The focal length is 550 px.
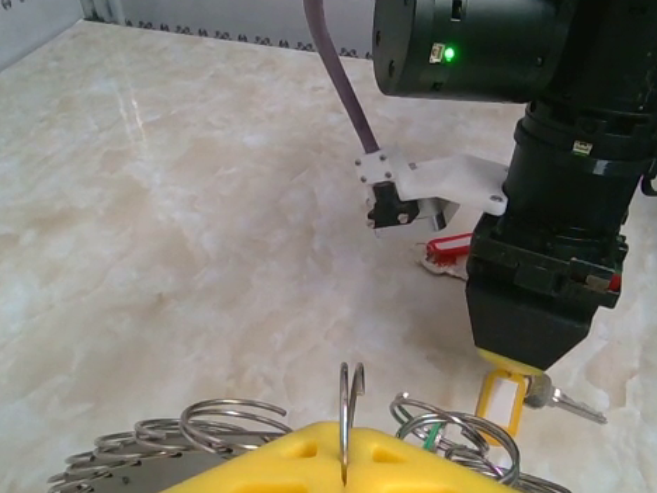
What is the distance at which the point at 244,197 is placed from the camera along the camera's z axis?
44.8cm

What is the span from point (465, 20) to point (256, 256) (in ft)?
0.825

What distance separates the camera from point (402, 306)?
0.362m

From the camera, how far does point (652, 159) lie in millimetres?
218

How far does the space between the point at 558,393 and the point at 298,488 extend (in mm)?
281

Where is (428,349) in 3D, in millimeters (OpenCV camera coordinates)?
(62, 63, 338)

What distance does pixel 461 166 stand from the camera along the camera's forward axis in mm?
262

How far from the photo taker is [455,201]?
25.4 cm

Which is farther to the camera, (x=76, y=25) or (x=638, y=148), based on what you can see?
(x=76, y=25)

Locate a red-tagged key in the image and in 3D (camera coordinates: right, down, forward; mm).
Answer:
(449, 252), at (86, 4, 388)

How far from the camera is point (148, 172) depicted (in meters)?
0.476

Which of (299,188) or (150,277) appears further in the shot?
(299,188)

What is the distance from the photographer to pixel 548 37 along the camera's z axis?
18.8 cm

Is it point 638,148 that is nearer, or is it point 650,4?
point 650,4

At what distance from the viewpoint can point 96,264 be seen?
0.397 m

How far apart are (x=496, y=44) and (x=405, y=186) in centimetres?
8.8

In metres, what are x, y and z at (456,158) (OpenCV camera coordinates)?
(0.063, -0.043, 0.269)

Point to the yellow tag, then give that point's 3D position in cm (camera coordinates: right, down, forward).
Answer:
(503, 401), at (9.3, 8.2, 29.0)

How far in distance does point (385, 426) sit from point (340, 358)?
51 mm
